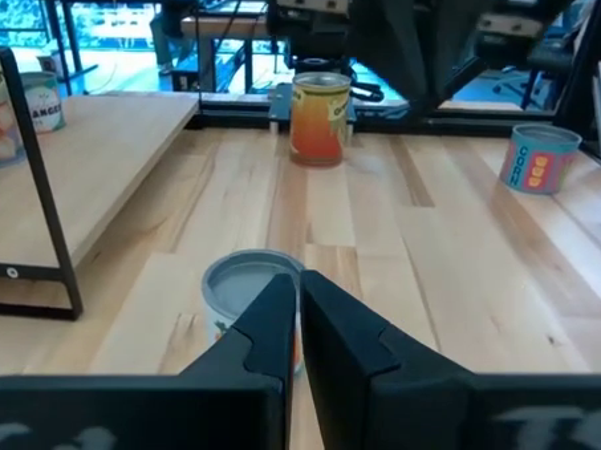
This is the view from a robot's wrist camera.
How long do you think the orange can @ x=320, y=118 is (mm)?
107
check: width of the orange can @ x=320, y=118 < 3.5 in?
Yes.
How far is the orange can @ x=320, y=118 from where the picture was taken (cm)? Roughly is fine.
49
